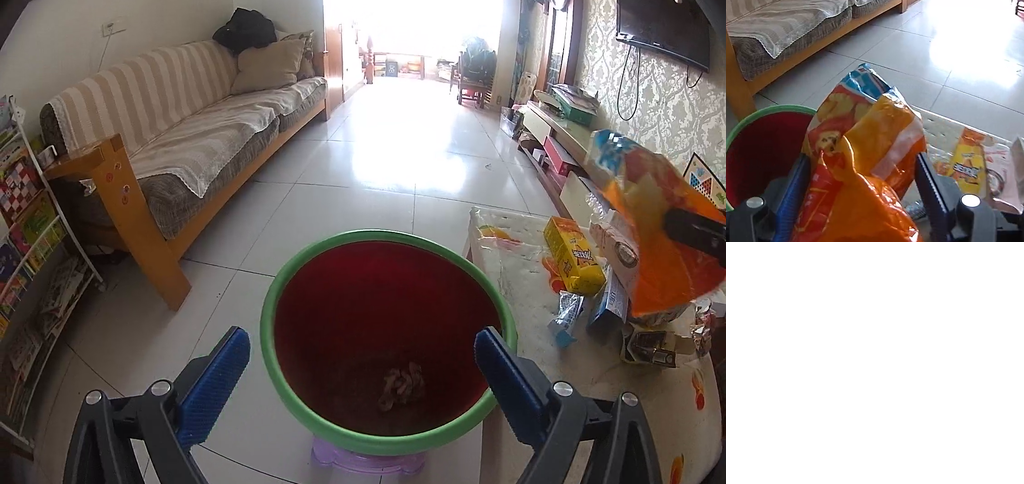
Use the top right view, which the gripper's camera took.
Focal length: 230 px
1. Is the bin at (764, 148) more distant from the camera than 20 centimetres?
yep
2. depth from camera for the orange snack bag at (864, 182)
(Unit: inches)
~3.7 inches
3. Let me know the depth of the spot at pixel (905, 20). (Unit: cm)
~197.7 centimetres
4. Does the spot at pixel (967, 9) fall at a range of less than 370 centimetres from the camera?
yep
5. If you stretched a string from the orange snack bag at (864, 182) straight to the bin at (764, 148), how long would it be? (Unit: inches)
~16.2 inches
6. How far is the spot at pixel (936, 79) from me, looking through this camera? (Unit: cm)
~129.5 centimetres
